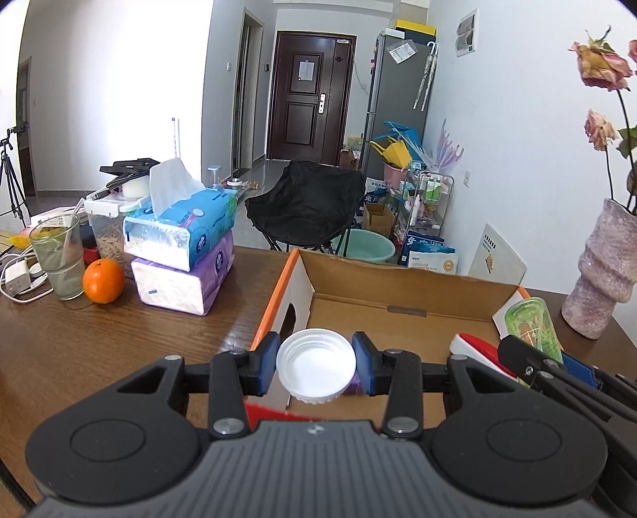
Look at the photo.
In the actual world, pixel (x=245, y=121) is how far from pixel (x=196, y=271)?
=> around 3.70 metres
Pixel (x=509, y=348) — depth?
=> around 0.14 metres
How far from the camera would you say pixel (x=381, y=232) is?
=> around 2.09 metres
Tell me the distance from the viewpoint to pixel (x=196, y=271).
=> around 0.32 metres
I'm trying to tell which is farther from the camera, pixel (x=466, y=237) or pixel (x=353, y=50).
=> pixel (x=353, y=50)
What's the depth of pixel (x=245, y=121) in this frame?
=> around 3.42 metres
